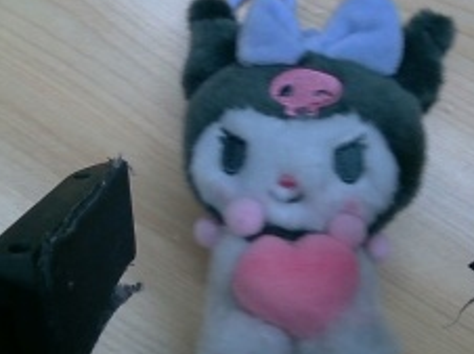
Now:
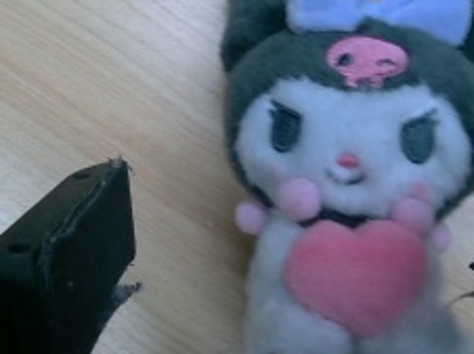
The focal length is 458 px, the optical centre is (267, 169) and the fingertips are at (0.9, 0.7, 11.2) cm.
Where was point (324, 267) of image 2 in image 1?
[264, 277]
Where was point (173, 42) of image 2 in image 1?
[140, 71]
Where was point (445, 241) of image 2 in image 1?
[385, 251]
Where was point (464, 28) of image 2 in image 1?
[396, 59]
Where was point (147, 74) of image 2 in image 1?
[117, 101]
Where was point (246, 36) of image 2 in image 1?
[203, 67]
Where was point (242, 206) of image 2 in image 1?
[199, 222]
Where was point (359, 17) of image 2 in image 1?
[301, 51]
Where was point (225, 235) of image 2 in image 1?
[189, 248]
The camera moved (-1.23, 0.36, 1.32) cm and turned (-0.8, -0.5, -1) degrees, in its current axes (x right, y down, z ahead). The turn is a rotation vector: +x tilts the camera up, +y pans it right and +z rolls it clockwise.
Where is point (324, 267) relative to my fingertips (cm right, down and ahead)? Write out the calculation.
Match in image 1: (264, 277)
Lens distortion: small
With the camera's turn undone = (264, 277) rotated by (0.8, 0.5, 1) degrees = (266, 270)
Disparity in x = 266 - 324 = -58 px
Pixels from centre = 266 - 267 = -1 px
Depth = (focal length * move right - pixels from centre * move ahead) / disparity = (458 * (-1.23) - (-1) * 1.32) / (-58) = (-563.34 - (-1.32)) / (-58) = -562.02 / (-58) = 9.7 cm
Right of the camera = (x - centre x) * depth / focal length = (324 - 267) * 9.7 / 458 = 1.2 cm
Down from the camera = (y - centre y) * depth / focal length = (267 - 169) * 9.7 / 458 = 2.1 cm
Offset = (right, down, depth) - fingertips = (1.2, 2.1, 9.7) - (0.9, 0.7, 11.2) = (0.3, 1.4, -1.5) cm
If I closed now, would that point be between the fingertips? yes
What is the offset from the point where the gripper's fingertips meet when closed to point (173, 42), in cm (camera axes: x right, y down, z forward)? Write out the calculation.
Match in image 1: (140, 71)
Lens distortion: small
With the camera's turn undone = (140, 71) rotated by (0.8, 0.5, 1) degrees = (146, 62)
Disparity in x = 146 - 173 = -27 px
Pixels from centre = 146 - 267 = -121 px
Depth = (focal length * move right - pixels from centre * move ahead) / disparity = (458 * (-1.23) - (-121) * 1.32) / (-27) = (-563.34 - (-159.72)) / (-27) = -403.62 / (-27) = 14.9 cm
Right of the camera = (x - centre x) * depth / focal length = (173 - 267) * 14.9 / 458 = -3.1 cm
Down from the camera = (y - centre y) * depth / focal length = (42 - 169) * 14.9 / 458 = -4.1 cm
Offset = (right, down, depth) - fingertips = (-3.1, -4.1, 14.9) - (0.9, 0.7, 11.2) = (-4.0, -4.8, 3.7) cm
If I closed now, would that point be between the fingertips? no
